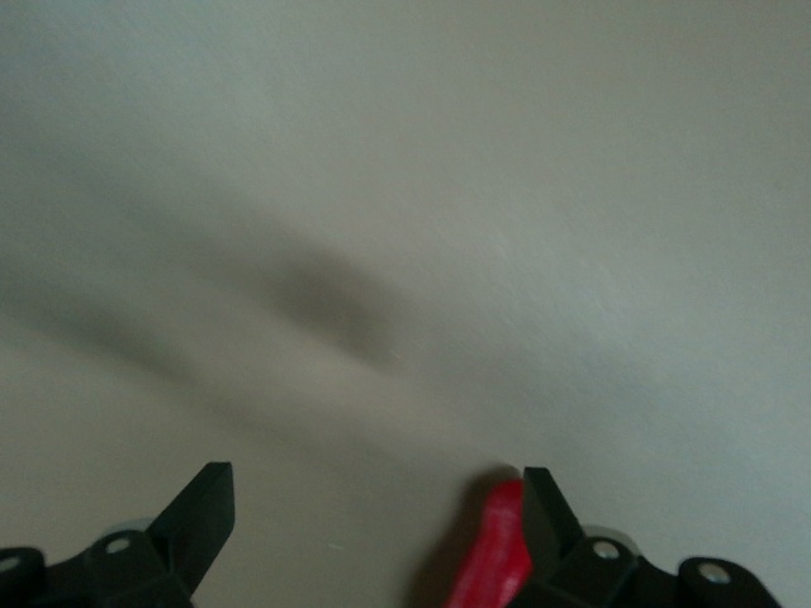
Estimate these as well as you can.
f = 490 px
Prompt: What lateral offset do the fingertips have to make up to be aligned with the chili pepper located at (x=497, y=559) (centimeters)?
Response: right: 5.3

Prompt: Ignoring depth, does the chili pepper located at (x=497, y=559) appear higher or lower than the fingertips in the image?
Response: lower

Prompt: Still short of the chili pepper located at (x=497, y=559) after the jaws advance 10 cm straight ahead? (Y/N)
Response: N

